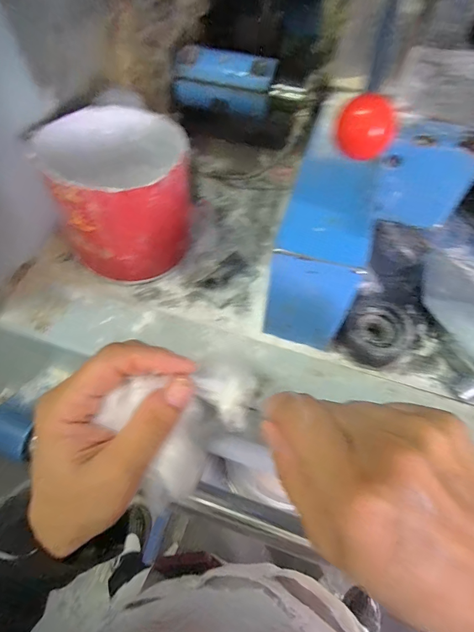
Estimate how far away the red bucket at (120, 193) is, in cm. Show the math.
Edge pixels: (113, 105), (113, 280)
Real size ≈ 13.8 cm
Size in the image = 280 − 105 = 175 px
Focal length ≈ 350 px
Distance from the camera = focal length × real size ÷ size in the image = 350 × 13.8 ÷ 175 = 27.6 cm
